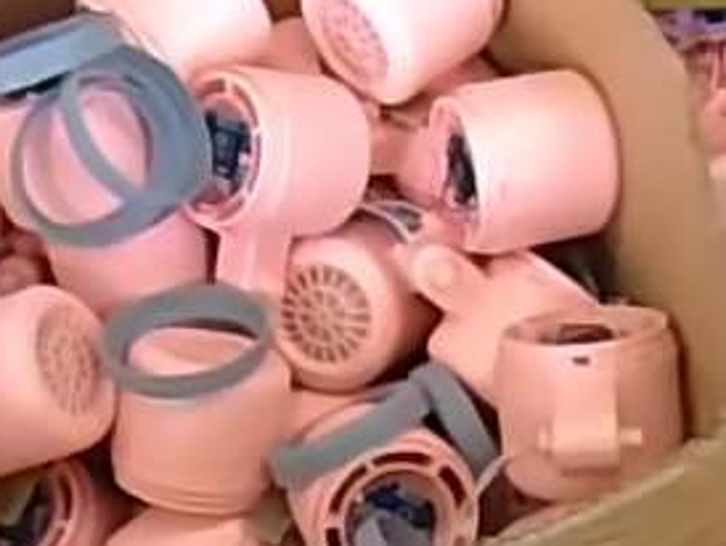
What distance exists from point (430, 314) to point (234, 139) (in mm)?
95

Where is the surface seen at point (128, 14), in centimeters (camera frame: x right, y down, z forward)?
(-8.3, -9.1, 53.9)

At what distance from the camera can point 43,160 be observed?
51.8 centimetres

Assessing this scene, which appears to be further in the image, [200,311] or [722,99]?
[722,99]

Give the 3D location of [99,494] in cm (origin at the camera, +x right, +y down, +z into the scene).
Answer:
(-9.7, 8.1, 55.7)

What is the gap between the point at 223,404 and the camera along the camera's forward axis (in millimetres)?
524

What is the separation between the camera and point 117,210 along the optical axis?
53.2 centimetres

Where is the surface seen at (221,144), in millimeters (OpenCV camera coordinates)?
(-49, -45, 531)

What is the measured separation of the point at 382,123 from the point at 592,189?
0.295ft

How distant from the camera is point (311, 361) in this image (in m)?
0.564

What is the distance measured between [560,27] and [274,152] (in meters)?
0.111

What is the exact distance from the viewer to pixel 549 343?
0.496m

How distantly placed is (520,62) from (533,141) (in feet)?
0.255

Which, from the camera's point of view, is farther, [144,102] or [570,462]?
[144,102]

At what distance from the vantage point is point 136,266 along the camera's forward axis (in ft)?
1.818

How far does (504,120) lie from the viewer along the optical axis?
1.667 feet

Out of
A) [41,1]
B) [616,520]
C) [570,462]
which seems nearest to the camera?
[616,520]

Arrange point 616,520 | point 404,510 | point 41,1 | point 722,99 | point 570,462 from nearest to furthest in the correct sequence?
1. point 616,520
2. point 570,462
3. point 404,510
4. point 41,1
5. point 722,99

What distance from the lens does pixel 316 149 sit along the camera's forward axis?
1.802ft

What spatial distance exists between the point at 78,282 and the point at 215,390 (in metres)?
0.073

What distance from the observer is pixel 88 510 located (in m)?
0.555

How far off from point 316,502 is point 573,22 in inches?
7.31
